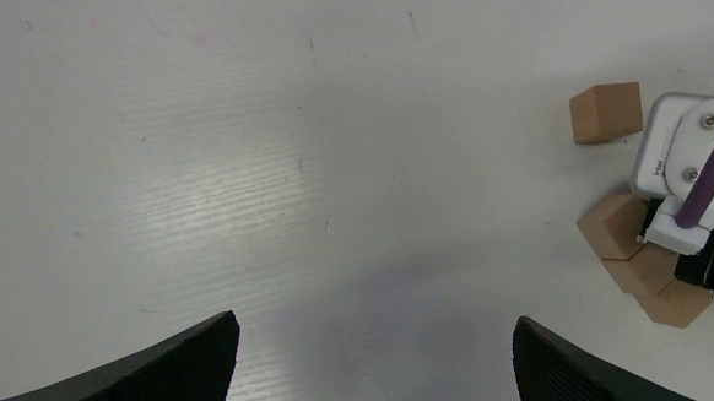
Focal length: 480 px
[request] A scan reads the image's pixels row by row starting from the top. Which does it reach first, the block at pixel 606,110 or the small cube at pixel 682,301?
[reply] the block
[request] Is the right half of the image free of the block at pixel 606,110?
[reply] no
